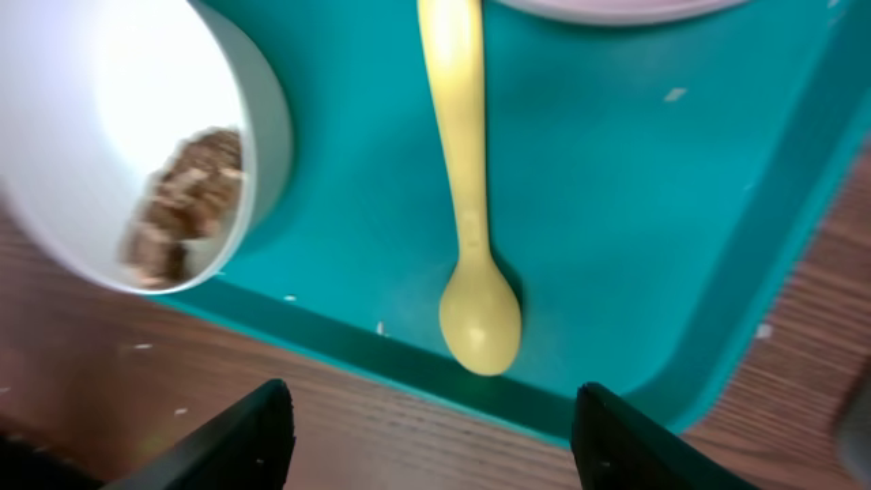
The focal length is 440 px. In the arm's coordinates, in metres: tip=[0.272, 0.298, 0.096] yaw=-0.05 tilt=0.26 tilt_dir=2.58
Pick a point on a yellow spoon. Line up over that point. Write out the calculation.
Yellow spoon: at (479, 312)
Going straight down, the gripper lands at: (482, 266)
Gap right in the image ≈ 0.000 m
Gap up in the image ≈ -0.019 m
Image right, in the arm's axes = (cos(yaw), sin(yaw)) = (cos(-0.05), sin(-0.05)) = (0.999, -0.050)
Image up, in the arm's axes = (-sin(yaw), cos(yaw)) = (0.050, 0.999)
Move = gap right × image right + gap up × image up = 0.000 × (0.999, -0.050) + (-0.019) × (0.050, 0.999) = (-0.001, -0.019) m
Goal = tip + move = (0.272, 0.298) + (-0.001, -0.019) = (0.271, 0.279) m
Distance to move = √((-0.001)² + (-0.019)²) = 0.019 m
Lined up to begin with (within 0.02 m)? 0.019 < 0.02, so yes
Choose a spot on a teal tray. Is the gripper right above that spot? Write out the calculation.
Teal tray: at (660, 196)
Going straight down, the gripper lands at: (482, 266)
Gap right in the image ≈ 0.063 m
Gap up in the image ≈ 0.029 m
Image right, in the arm's axes = (cos(yaw), sin(yaw)) = (cos(-0.05), sin(-0.05)) = (0.999, -0.050)
Image up, in the arm's axes = (-sin(yaw), cos(yaw)) = (0.050, 0.999)
Move = gap right × image right + gap up × image up = 0.063 × (0.999, -0.050) + 0.029 × (0.050, 0.999) = (0.064, 0.026) m
Goal = tip + move = (0.272, 0.298) + (0.064, 0.026) = (0.336, 0.324) m
Distance to move = √(0.064² + 0.026²) = 0.069 m
Lined up (within 0.02 m)? 0.069 ≥ 0.02, so no
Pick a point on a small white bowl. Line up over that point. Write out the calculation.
Small white bowl: at (131, 74)
Going straight down, the gripper lands at: (482, 266)
Gap right in the image ≈ -0.149 m
Gap up in the image ≈ 0.074 m
Image right, in the arm's axes = (cos(yaw), sin(yaw)) = (cos(-0.05), sin(-0.05)) = (0.999, -0.050)
Image up, in the arm's axes = (-sin(yaw), cos(yaw)) = (0.050, 0.999)
Move = gap right × image right + gap up × image up = -0.149 × (0.999, -0.050) + 0.074 × (0.050, 0.999) = (-0.145, 0.081) m
Goal = tip + move = (0.272, 0.298) + (-0.145, 0.081) = (0.127, 0.379) m
Distance to move = √((-0.145)² + 0.081²) = 0.166 m
Lined up to begin with (within 0.02 m)? 0.166 ≥ 0.02, so no
